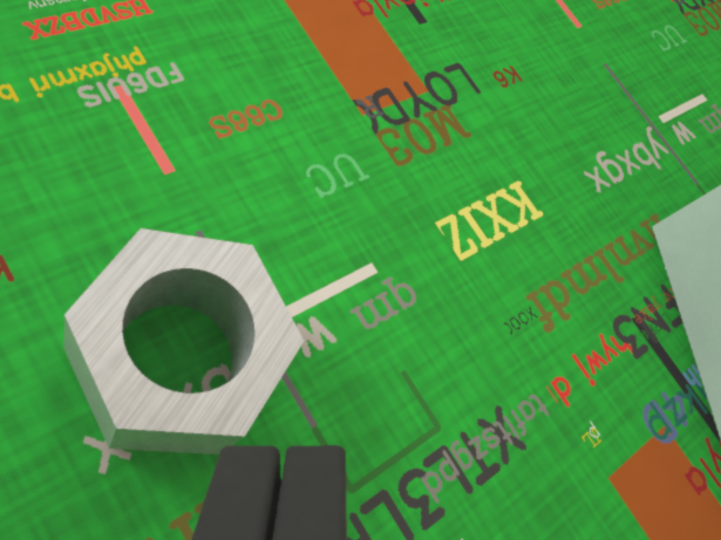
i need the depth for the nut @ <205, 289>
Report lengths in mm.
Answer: 137
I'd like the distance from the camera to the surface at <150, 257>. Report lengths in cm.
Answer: 12.7
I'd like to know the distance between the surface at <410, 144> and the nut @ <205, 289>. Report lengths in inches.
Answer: 3.2
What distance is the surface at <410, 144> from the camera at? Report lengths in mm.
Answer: 191
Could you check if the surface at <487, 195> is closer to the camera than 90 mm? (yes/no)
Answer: no
